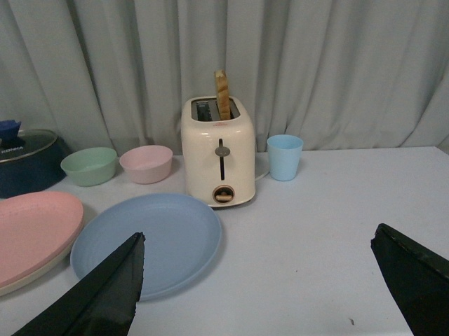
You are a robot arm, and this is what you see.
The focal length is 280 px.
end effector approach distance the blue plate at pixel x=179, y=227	300 mm
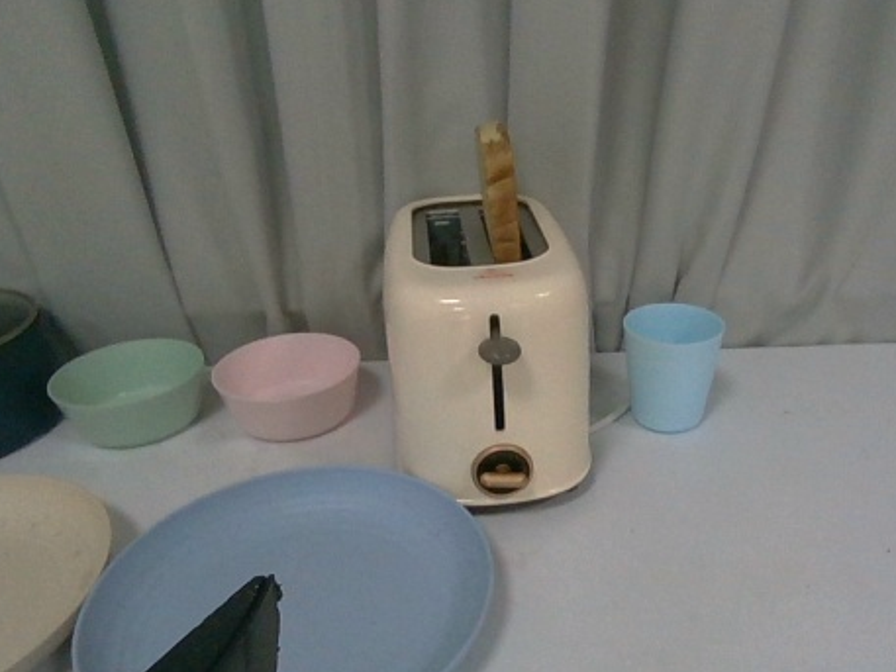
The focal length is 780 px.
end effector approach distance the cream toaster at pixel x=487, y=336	347 mm
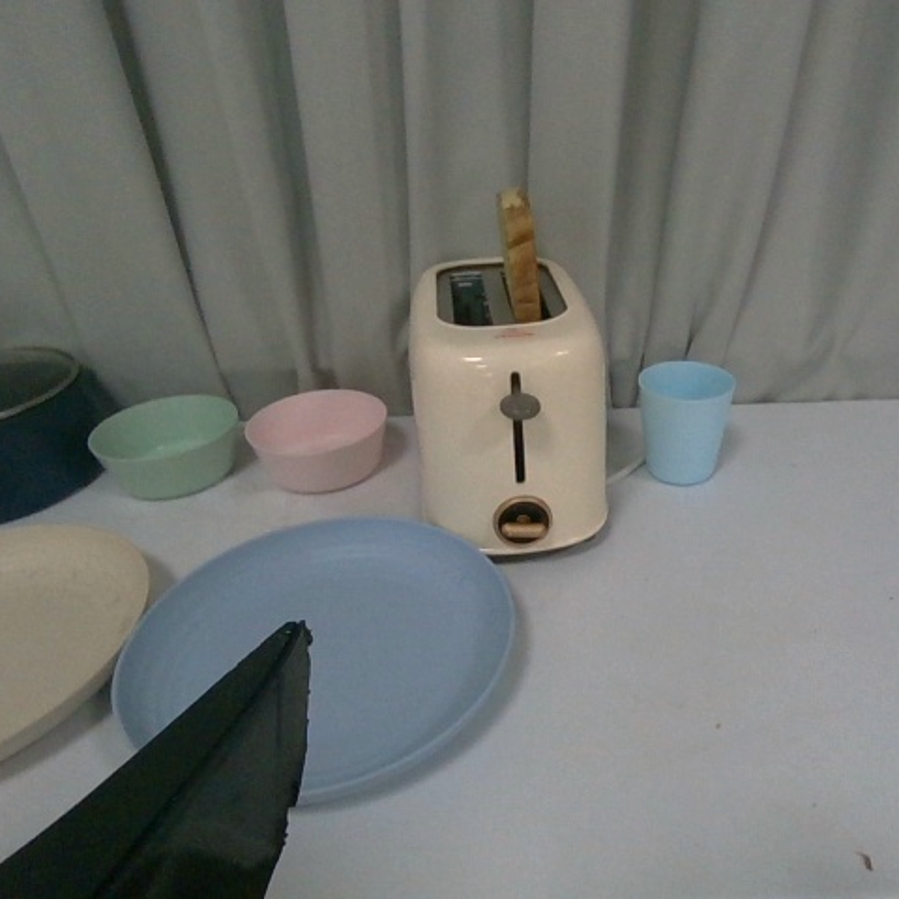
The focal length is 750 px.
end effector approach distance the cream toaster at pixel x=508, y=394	346 mm
